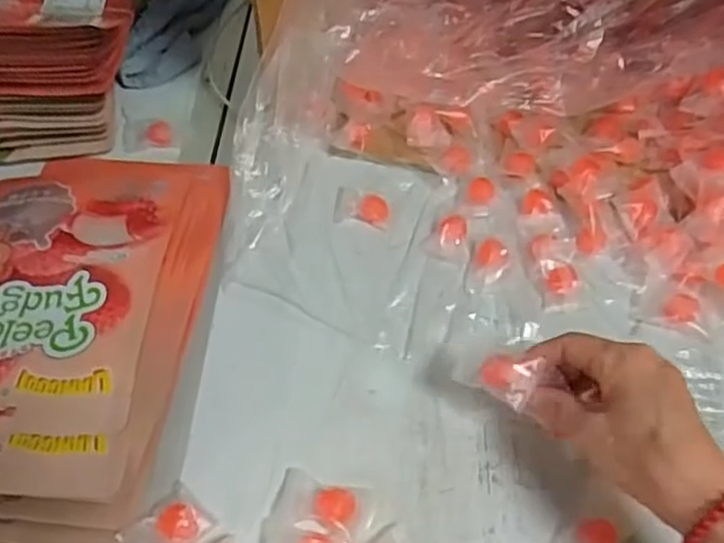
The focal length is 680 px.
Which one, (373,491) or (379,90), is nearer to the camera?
(373,491)

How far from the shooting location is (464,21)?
0.49 metres

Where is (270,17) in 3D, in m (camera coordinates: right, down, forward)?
(-0.064, -0.177, 0.475)

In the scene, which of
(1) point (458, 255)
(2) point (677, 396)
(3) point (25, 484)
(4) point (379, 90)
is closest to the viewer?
(2) point (677, 396)

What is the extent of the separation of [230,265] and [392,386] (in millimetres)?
146

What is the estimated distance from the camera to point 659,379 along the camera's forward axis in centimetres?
33.8

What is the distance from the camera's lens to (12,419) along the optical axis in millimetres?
396

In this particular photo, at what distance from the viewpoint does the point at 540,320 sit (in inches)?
18.48

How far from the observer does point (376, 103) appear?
55.8 cm

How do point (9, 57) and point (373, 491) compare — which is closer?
point (373, 491)

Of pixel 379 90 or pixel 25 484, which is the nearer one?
pixel 25 484

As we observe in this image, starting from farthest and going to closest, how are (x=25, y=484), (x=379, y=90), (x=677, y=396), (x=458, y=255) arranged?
(x=379, y=90) > (x=458, y=255) > (x=25, y=484) > (x=677, y=396)

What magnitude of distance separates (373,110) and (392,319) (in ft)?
0.62

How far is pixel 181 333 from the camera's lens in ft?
1.48

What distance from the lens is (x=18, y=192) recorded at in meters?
0.51

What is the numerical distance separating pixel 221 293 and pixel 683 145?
13.96 inches

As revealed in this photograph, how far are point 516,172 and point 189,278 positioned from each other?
0.850 feet

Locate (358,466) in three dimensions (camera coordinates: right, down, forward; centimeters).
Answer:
(-0.2, 11.8, 41.3)

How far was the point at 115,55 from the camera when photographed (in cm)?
53.9

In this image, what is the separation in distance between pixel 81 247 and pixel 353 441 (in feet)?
0.73

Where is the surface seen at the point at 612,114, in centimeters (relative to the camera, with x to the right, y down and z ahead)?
(20.3, -12.7, 55.6)

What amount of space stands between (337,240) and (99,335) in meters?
0.18

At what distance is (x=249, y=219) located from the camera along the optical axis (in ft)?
1.63
